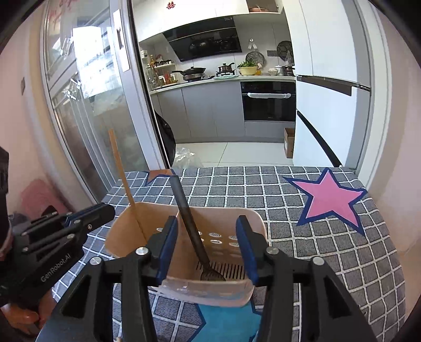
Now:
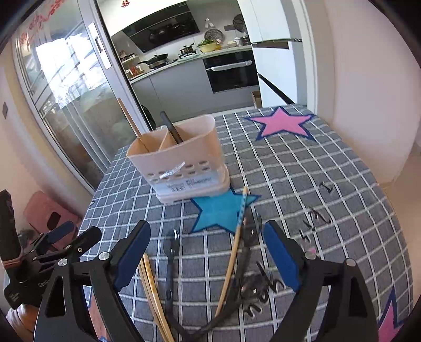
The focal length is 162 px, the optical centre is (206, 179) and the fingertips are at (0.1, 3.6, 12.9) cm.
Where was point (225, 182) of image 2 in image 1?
[247, 298]
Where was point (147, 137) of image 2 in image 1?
[146, 211]
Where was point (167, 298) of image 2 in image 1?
out of view
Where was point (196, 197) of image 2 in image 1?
[201, 304]
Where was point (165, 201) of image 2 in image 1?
[160, 292]
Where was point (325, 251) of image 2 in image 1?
out of view
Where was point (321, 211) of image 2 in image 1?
out of view
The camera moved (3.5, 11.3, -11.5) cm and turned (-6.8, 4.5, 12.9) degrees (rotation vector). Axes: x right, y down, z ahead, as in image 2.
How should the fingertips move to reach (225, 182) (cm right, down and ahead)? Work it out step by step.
Same point in image 1: (247, 298)
Lens distortion: too large to triangulate
Depth ≈ 29.7 cm
Right of the camera ≈ 3.5 cm
Down from the camera ≈ 0.4 cm
Offset = (right, down, depth) − fingertips = (3.5, 0.4, 29.7) − (0.1, 3.6, 12.9) = (3.4, -3.2, 16.8) cm
Would the fingertips close on that exact spot? no
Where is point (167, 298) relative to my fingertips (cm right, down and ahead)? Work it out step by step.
Same point in image 1: out of view, so can't triangulate
Depth ≈ 18.8 cm
Right of the camera ≈ -5.7 cm
Down from the camera ≈ 17.7 cm
Offset = (right, down, depth) − fingertips = (-5.7, 17.7, 18.8) − (0.1, 3.6, 12.9) = (-5.8, 14.1, 5.9) cm
Would the fingertips close on that exact spot? no
